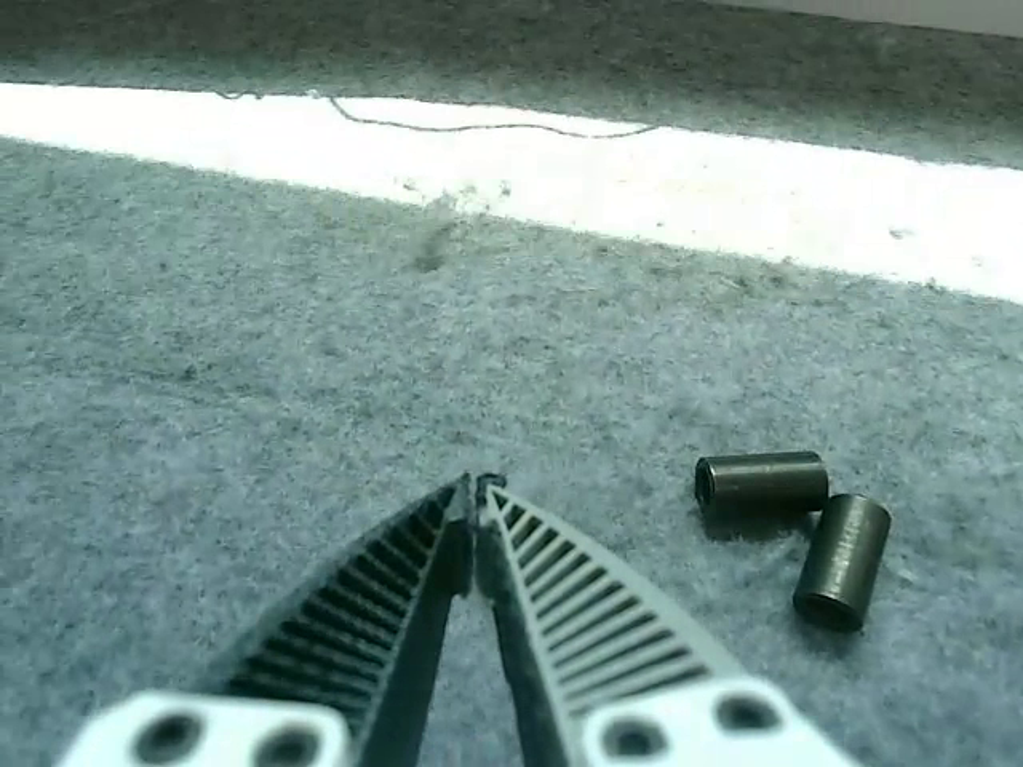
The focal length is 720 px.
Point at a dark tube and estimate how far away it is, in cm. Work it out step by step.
Location: (847, 547)
Opposite edges: (823, 625), (865, 497)
Apparent span = √((865 - 823)² + (625 - 497)²) = 135 px
Physical span ≈ 3.8 cm
Distance = focal length · physical span / apparent span = 720 · 3.8 / 135 = 20.3 cm
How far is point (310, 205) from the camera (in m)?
0.293
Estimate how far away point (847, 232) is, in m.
0.294
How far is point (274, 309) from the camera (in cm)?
25.9
